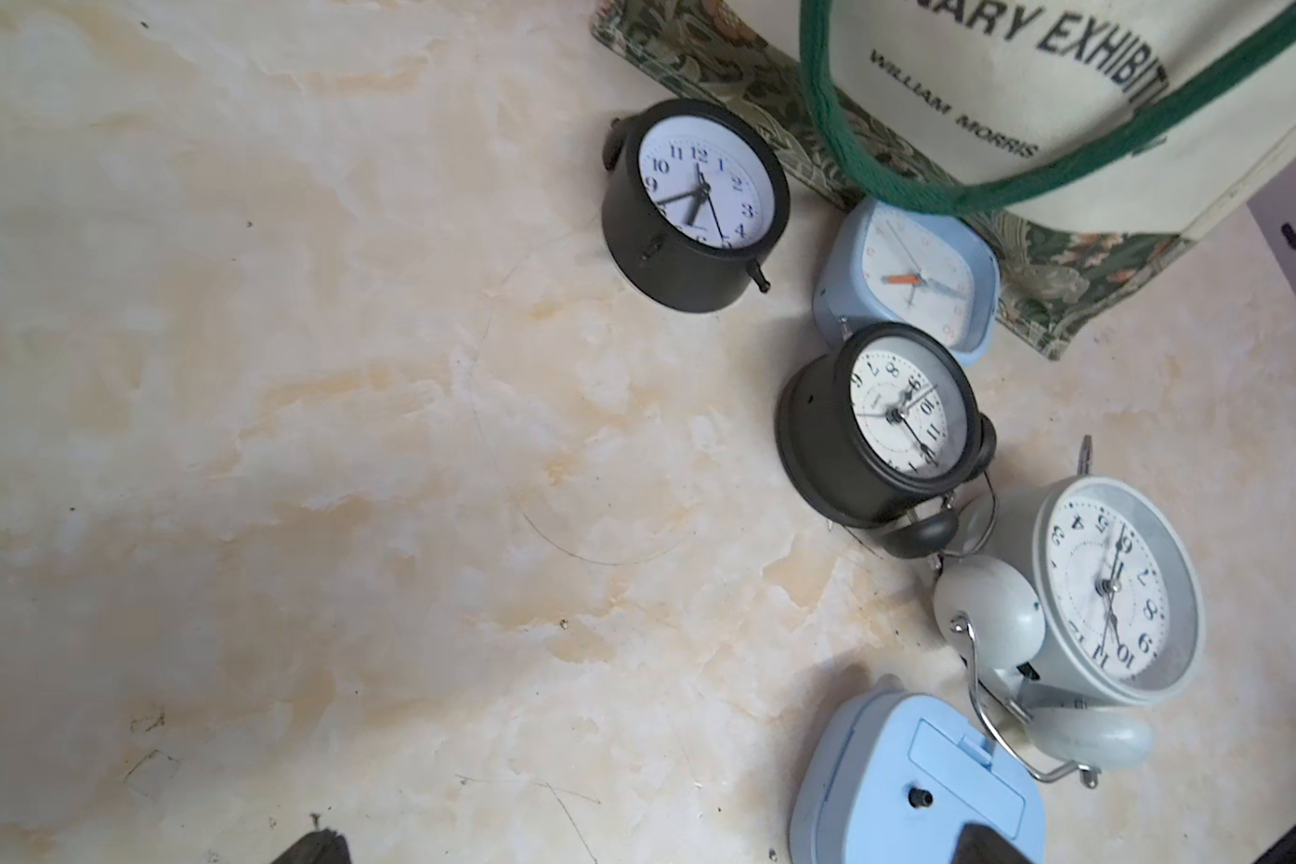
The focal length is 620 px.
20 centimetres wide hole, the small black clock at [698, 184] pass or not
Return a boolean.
true

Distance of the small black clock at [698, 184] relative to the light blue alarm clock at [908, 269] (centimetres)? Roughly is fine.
13 centimetres

